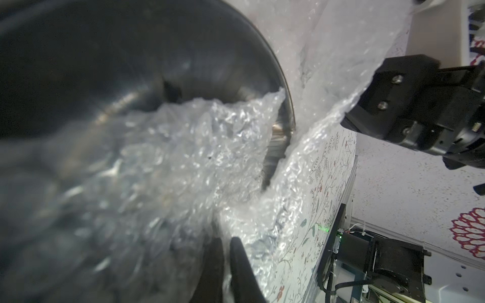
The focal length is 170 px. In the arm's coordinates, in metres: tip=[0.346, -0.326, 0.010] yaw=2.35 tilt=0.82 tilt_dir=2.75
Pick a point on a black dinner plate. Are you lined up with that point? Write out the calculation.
Black dinner plate: pixel (117, 60)
Going straight down, the gripper lands at: (229, 242)
Error right in the image ≈ -0.044 m
Error up in the image ≈ 0.085 m
Image right, in the arm's axes = (cos(yaw), sin(yaw)) = (cos(2.35), sin(2.35)) = (-0.703, 0.711)
Image up, in the arm's axes = (-sin(yaw), cos(yaw)) = (-0.711, -0.703)
Move = error right * image right + error up * image up = -0.044 * (-0.703, 0.711) + 0.085 * (-0.711, -0.703) = (-0.030, -0.091) m
New position = tip + move = (0.346, -0.326) + (-0.030, -0.091) = (0.316, -0.417) m
Distance to move = sqrt((-0.030)^2 + (-0.091)^2) = 0.096 m
Lined up (within 0.02 m)? 0.096 >= 0.02, so no
